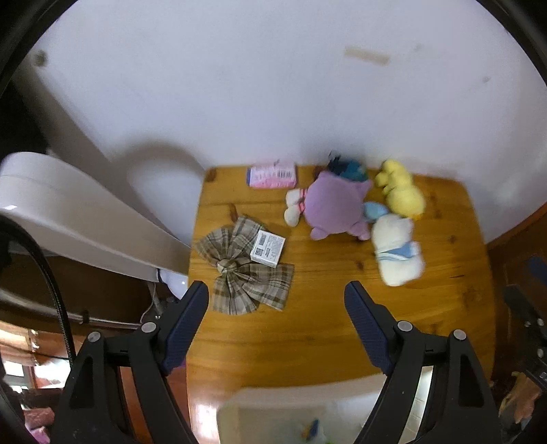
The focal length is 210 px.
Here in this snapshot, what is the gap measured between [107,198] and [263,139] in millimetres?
274

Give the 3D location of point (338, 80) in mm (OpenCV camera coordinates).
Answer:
(94, -205, 245)

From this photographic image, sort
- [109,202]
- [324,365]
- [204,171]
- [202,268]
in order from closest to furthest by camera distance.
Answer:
[109,202], [324,365], [202,268], [204,171]

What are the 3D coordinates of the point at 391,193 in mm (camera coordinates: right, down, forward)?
(215, -53, 340)

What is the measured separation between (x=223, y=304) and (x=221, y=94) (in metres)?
0.31

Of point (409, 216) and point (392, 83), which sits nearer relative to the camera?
point (392, 83)

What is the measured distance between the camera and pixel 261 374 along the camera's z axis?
0.801 ft

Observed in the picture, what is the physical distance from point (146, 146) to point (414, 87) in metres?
0.50

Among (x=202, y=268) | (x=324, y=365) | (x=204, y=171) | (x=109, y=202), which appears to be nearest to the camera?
(x=109, y=202)

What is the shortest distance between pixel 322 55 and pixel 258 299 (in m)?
0.35

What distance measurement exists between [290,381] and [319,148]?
0.40m

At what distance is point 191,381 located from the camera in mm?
234

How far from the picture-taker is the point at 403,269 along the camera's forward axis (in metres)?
0.26

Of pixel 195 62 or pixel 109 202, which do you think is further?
pixel 195 62

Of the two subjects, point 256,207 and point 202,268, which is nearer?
point 202,268

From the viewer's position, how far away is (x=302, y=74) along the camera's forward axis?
9.52 inches

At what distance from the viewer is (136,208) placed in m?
0.59

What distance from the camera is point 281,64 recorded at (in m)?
0.23

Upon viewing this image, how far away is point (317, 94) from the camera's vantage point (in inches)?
10.63

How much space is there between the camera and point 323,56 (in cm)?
21.1

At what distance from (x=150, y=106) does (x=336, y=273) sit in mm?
411

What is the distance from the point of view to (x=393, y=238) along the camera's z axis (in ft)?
0.91

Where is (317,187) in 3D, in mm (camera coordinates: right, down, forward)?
(67, -52, 312)
